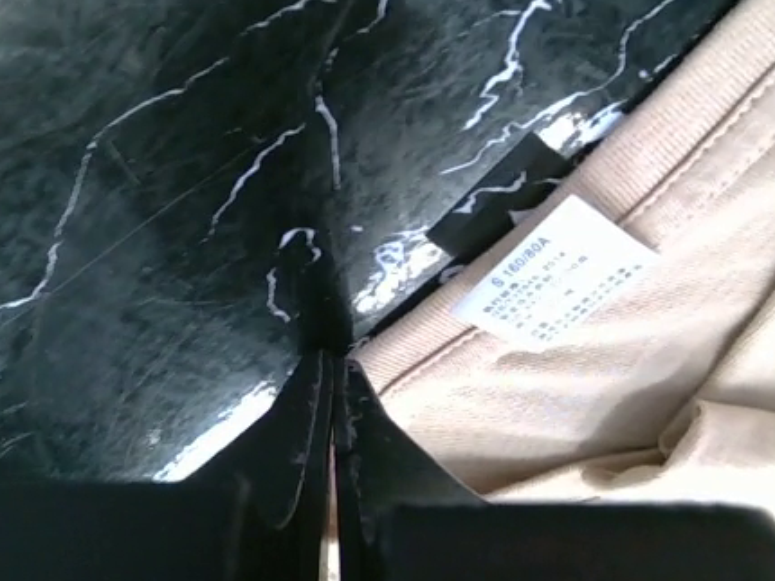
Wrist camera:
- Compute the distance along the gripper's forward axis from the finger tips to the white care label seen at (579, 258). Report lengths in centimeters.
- 0.9cm from the fingertips.
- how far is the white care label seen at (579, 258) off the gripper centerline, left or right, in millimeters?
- Around 47mm to the right.
